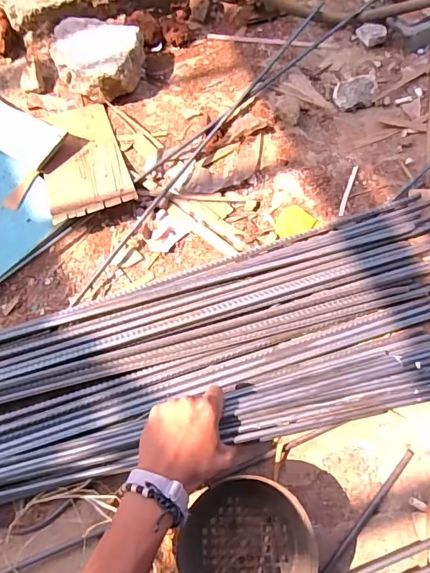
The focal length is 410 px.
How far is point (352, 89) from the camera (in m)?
0.68
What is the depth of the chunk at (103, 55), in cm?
72.9
